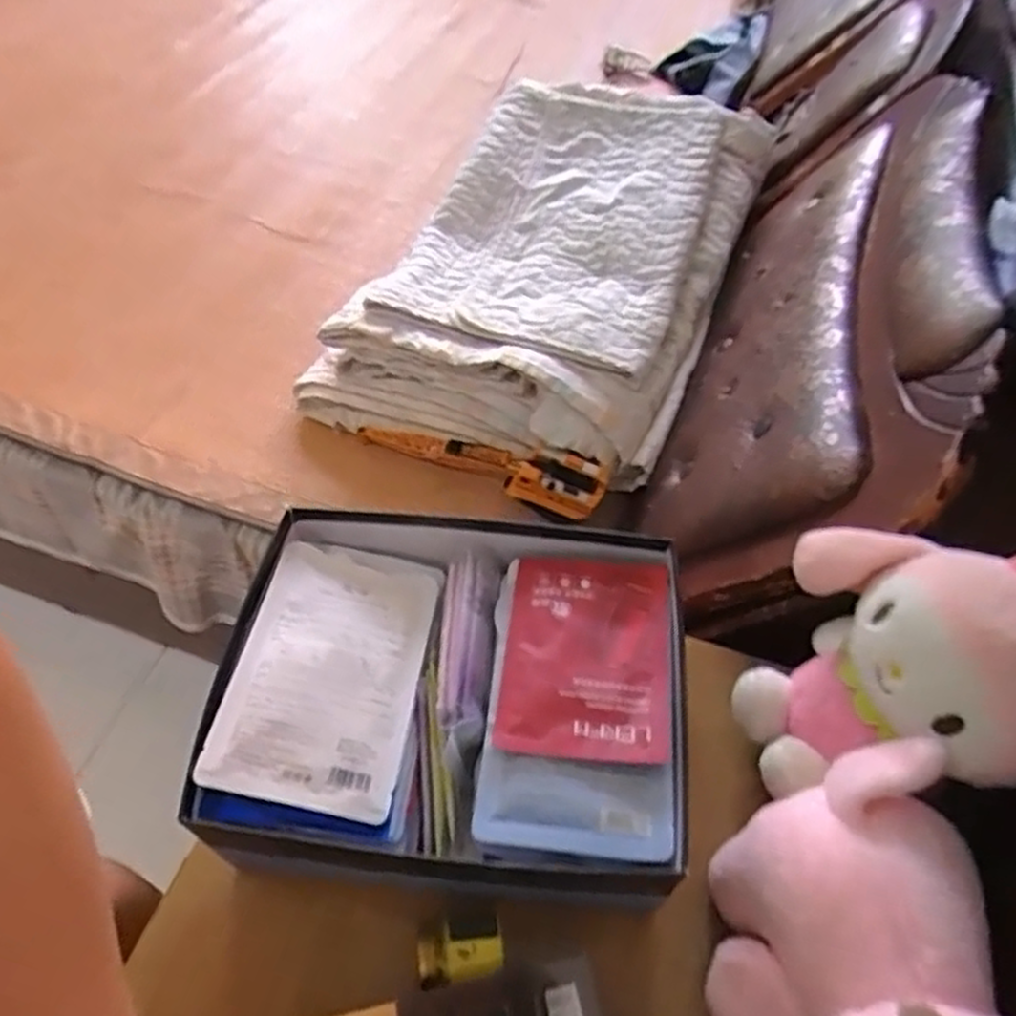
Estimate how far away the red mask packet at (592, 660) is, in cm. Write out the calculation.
Endpoints: (580, 558), (580, 761)
True span ≈ 13.9 cm
Span in pixels = 761 − 558 = 203 px
Focal length ≈ 770 px
Depth = focal length × true span / span in pixels = 770 × 13.9 / 203 = 52.7 cm
